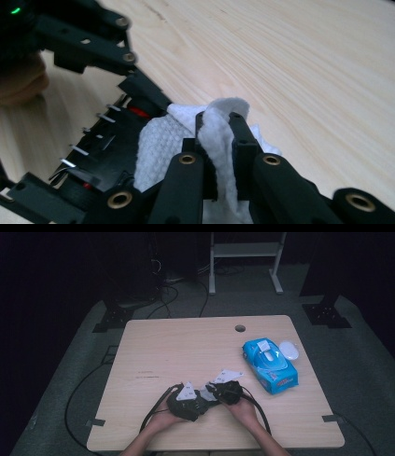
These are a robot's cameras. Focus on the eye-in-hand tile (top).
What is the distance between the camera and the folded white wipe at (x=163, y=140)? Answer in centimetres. It's about 8.9 centimetres away.
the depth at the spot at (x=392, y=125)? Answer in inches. I'd say 6.9 inches.
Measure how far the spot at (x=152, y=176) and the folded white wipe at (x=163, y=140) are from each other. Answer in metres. I'd say 0.016 metres.
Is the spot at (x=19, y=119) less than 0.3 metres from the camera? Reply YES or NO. YES
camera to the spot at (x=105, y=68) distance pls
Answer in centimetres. Close to 12.0 centimetres.
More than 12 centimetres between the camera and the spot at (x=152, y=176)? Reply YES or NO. NO
